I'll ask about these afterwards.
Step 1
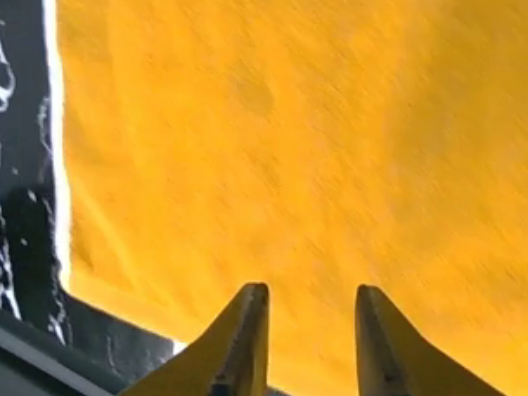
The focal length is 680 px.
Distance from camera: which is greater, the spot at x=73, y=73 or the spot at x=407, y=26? spot at x=73, y=73
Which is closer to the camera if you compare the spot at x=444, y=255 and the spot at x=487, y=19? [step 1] spot at x=487, y=19
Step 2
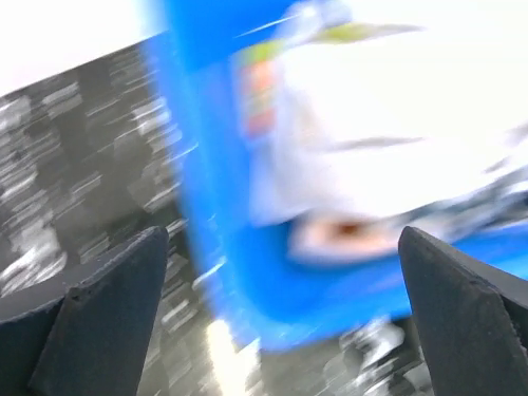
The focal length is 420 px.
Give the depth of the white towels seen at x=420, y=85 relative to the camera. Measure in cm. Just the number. 30.5
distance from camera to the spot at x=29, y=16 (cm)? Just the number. 37.0
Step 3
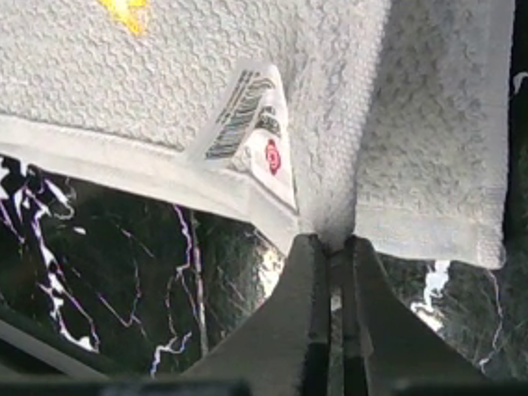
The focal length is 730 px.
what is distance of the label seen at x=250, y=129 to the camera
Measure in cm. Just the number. 20.2
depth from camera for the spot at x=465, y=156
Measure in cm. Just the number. 17.1
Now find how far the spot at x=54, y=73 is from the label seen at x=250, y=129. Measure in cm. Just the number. 8.2
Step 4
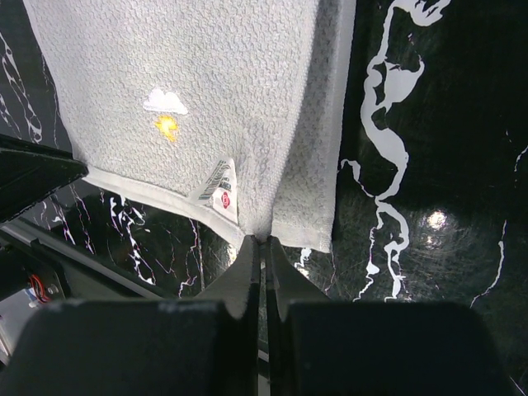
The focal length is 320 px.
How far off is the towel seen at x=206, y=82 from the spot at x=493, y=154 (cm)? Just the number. 14.5
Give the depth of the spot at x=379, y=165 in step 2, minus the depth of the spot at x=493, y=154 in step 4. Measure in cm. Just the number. 19.9
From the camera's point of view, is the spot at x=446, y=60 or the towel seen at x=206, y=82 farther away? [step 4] towel seen at x=206, y=82
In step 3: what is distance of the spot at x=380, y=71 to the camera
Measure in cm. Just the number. 16.9
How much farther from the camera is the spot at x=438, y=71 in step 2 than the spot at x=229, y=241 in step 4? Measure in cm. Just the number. 7.6
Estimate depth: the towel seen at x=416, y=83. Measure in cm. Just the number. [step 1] 21.1
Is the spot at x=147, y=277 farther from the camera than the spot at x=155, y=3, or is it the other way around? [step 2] spot at x=155, y=3
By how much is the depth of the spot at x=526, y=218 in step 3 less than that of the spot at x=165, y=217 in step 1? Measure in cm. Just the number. 11.9
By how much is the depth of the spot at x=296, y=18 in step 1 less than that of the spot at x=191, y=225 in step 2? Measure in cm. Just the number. 19.1
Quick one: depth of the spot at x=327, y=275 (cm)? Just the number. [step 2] 33.6
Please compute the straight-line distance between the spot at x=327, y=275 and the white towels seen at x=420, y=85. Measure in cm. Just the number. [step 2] 16.7
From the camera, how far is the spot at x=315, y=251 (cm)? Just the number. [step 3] 13.4
